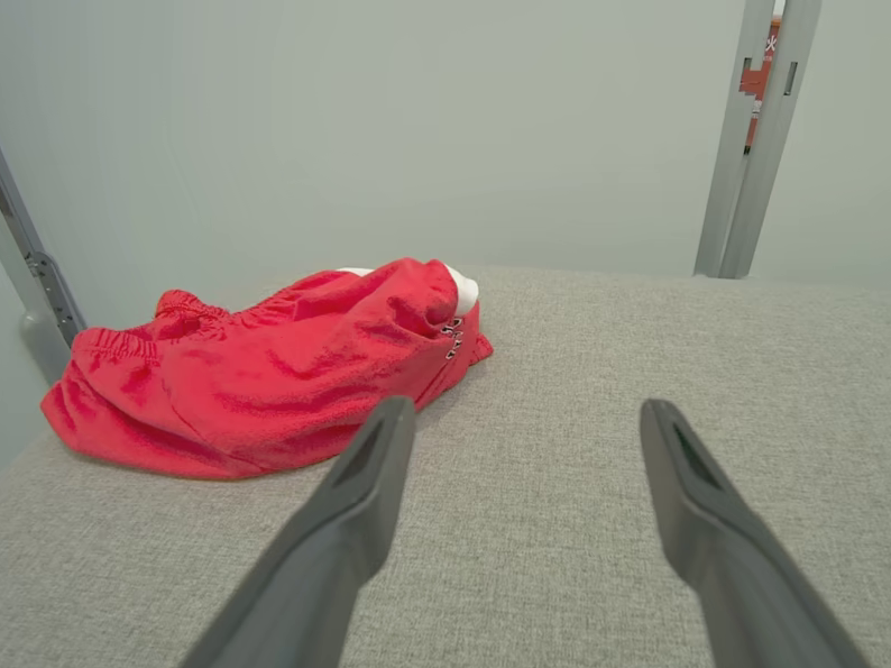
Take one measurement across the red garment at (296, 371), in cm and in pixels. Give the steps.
True size: about 24.7 cm
Edge pixels: (41, 406), (489, 345)
Size in pixels = sqrt((489 - 41)^2 + (406 - 345)^2) = 452 px
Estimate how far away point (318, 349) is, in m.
0.25
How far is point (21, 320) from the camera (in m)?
0.63
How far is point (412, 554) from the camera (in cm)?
21.6
